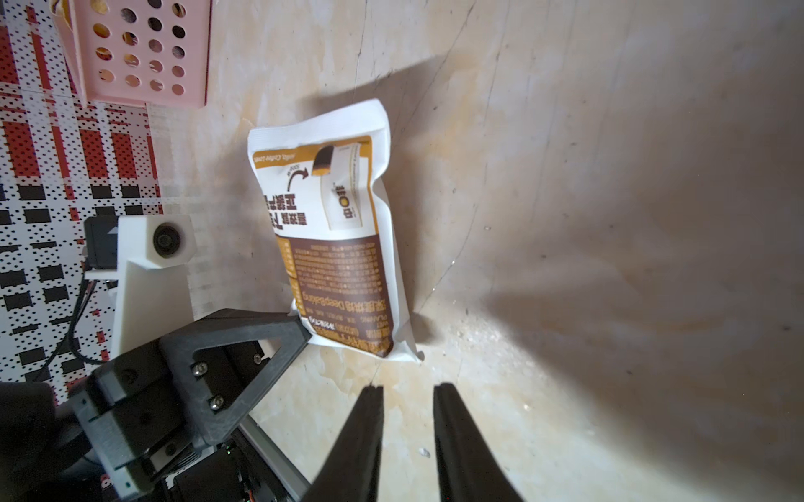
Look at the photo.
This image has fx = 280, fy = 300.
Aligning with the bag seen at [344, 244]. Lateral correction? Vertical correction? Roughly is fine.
26 mm to the left / 36 mm up.
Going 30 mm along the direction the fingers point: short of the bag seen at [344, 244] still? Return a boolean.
True
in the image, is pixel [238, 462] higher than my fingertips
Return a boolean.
False.
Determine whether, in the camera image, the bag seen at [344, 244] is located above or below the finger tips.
Above.
